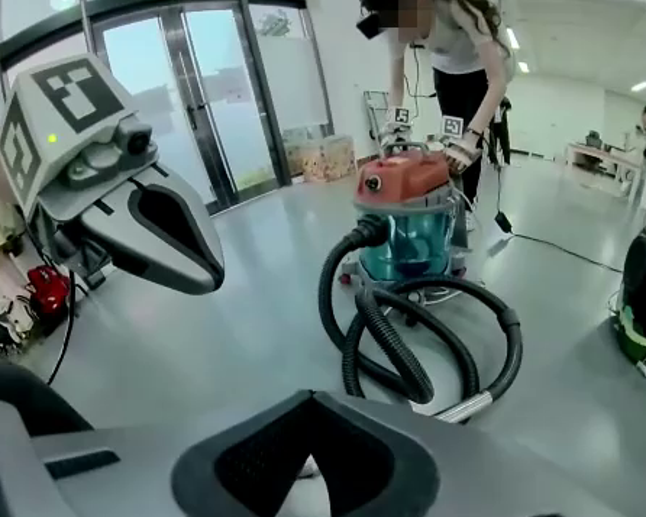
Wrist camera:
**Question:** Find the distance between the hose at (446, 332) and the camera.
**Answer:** 51.7 cm

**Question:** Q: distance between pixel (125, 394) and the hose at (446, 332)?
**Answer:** 110.8 cm

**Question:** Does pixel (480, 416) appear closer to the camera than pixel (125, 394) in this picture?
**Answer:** yes

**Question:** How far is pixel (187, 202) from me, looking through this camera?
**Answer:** 16.0 cm

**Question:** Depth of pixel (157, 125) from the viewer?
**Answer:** 177.9 cm

